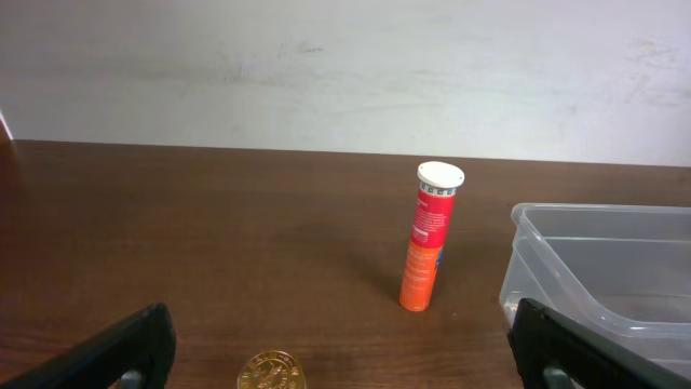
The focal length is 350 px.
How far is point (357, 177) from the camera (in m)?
0.545
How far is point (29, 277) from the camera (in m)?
0.333
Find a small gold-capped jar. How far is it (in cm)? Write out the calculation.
Location: (272, 372)
Edges: (242, 369), (301, 369)
Size in pixels = 301 - 242 = 59 px
Actual size ≈ 4.5 cm
Depth = focal length · actual size / size in pixels = 350 · 4.5 / 59 = 26.7 cm
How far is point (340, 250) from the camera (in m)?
0.392
